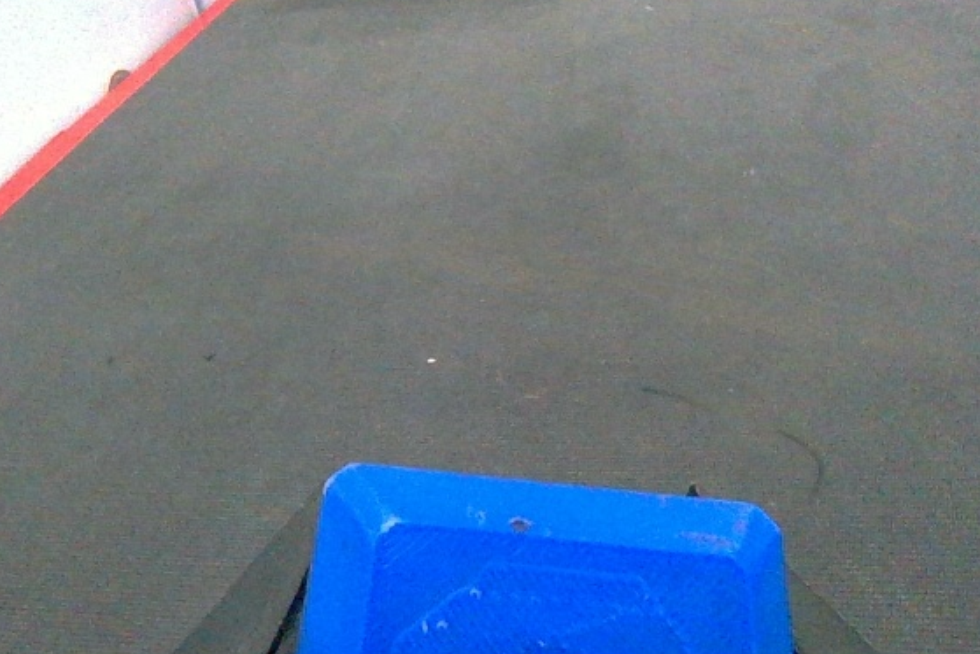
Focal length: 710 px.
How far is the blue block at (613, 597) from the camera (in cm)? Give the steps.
Actual size ≈ 4.7 cm
Endpoints: (307, 597), (788, 597)
Apparent size = 788 − 307 = 481 px
Depth = focal length × actual size / apparent size = 710 × 4.7 / 481 = 6.9 cm
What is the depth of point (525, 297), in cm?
45.4
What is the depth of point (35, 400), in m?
0.440
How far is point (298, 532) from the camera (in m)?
0.081
